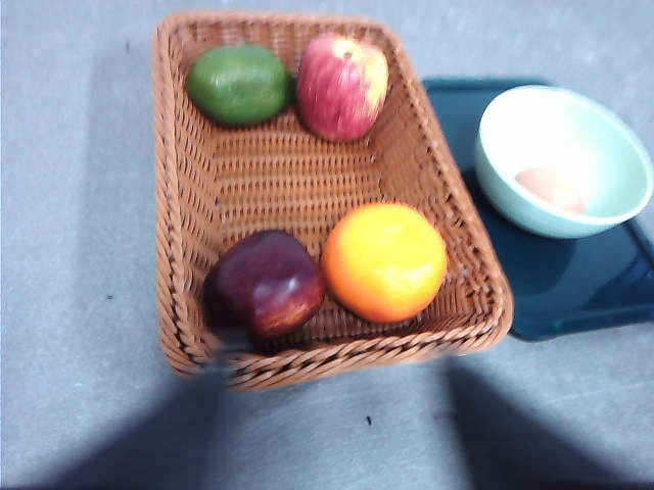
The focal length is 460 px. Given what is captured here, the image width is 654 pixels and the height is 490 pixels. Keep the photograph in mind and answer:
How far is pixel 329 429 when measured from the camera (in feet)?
0.914

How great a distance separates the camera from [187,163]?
307 millimetres

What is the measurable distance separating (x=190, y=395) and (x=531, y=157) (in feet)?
1.300

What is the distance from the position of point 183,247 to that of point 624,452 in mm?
307

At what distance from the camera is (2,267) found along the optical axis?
29.7 centimetres

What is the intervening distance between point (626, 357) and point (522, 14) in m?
0.434

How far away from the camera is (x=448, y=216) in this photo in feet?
1.025

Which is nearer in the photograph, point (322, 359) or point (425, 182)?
point (322, 359)

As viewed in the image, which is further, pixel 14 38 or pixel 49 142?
pixel 14 38

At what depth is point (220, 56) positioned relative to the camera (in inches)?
13.37

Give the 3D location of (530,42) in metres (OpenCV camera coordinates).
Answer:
(0.223, -0.236, 0.546)

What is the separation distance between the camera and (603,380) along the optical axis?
32.9 cm

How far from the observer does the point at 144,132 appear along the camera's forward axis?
37.7 cm

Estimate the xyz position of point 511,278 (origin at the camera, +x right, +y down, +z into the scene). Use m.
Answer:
(0.132, 0.026, 0.358)

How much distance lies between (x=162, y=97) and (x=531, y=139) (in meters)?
0.307

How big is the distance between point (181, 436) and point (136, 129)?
350mm

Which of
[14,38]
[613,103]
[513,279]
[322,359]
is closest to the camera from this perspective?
[322,359]

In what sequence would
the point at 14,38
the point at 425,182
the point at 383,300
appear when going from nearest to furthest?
the point at 383,300, the point at 425,182, the point at 14,38

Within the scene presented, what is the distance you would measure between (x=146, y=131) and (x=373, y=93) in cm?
18.5

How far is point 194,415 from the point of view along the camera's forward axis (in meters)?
0.087

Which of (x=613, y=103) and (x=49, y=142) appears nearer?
(x=49, y=142)

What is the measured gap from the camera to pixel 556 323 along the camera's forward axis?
34.1 cm

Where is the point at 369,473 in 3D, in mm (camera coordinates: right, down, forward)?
(17, 133, 270)
